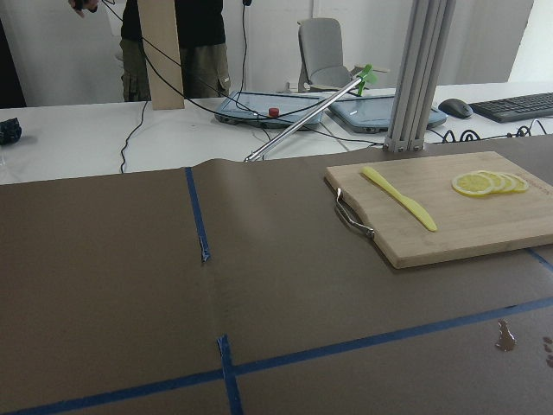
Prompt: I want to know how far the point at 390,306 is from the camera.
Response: ~0.423 m

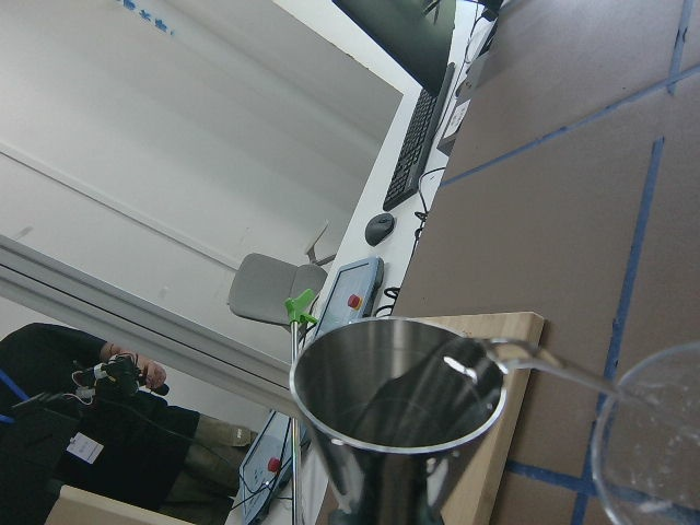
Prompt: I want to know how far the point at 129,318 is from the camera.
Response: ~0.603 m

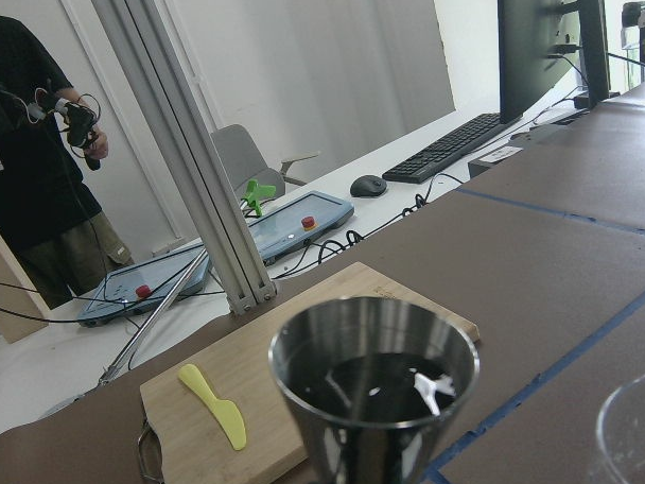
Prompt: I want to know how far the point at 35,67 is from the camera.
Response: ~1.493 m

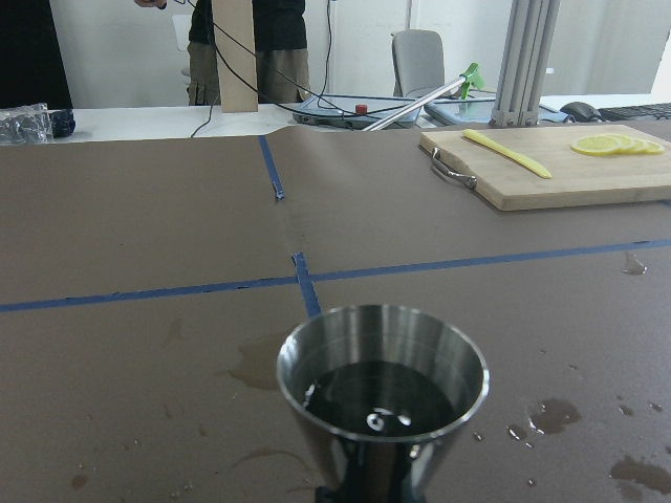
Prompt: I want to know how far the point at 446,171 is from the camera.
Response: ~0.566 m

